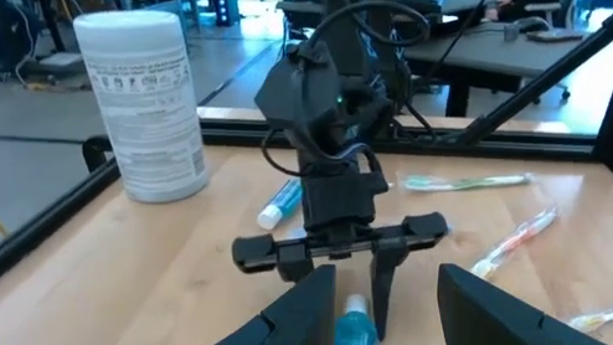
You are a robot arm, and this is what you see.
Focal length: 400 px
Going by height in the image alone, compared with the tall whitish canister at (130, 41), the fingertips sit lower.
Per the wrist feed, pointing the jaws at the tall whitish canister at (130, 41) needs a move up.
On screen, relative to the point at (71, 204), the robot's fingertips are lower.
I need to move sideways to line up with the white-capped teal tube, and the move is 88 mm to the left.
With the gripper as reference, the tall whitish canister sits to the left.
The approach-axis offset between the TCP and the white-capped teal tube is 352 mm.
